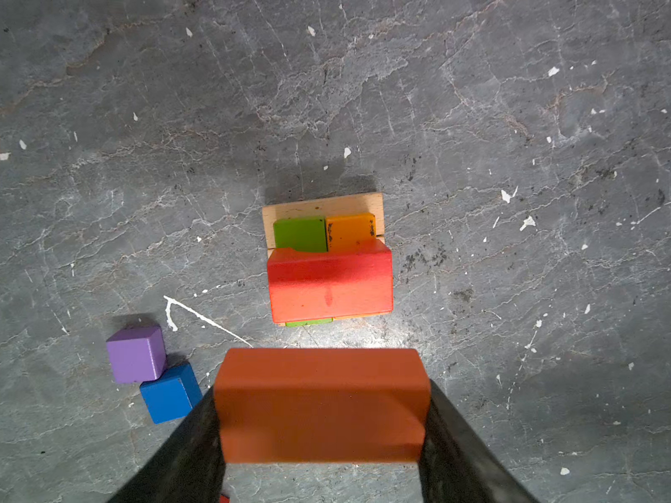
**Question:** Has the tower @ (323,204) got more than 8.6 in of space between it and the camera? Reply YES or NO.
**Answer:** NO.

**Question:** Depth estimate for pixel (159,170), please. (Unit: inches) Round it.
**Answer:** 7 in.

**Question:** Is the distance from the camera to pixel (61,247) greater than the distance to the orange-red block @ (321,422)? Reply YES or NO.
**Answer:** YES.

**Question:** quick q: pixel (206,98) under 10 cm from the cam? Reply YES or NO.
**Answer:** NO.

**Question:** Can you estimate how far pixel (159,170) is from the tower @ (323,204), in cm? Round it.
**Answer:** 11 cm.

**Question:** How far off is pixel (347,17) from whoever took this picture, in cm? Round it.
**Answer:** 16 cm.

